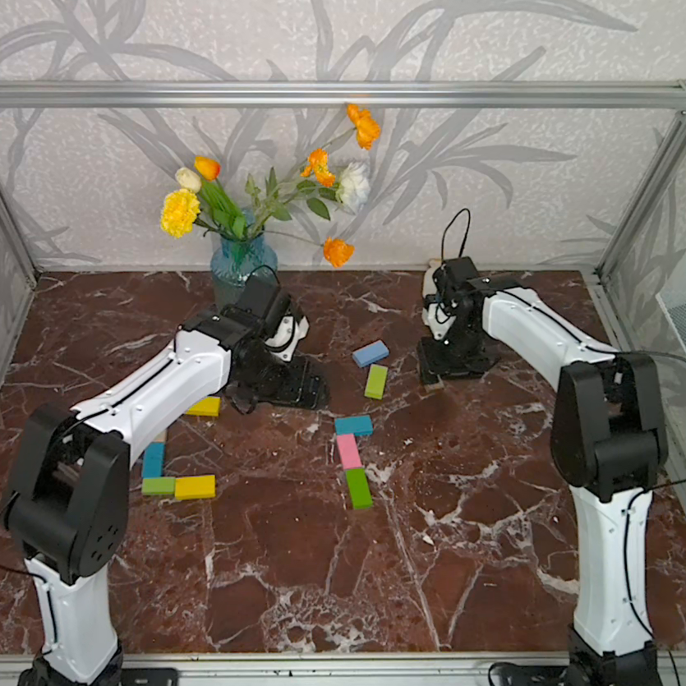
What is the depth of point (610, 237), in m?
1.212
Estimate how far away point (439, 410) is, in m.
1.033
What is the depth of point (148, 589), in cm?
84.1
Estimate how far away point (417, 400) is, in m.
1.041
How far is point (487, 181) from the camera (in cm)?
112.4
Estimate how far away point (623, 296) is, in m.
1.238
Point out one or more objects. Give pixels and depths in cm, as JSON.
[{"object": "pink block", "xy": [350, 454], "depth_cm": 96.2}, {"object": "artificial flower bouquet", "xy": [202, 198], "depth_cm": 100.9}]
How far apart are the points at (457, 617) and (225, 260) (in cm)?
65.8
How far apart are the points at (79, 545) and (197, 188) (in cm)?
62.5
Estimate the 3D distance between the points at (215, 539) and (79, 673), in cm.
29.1
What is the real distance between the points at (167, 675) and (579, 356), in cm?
63.0
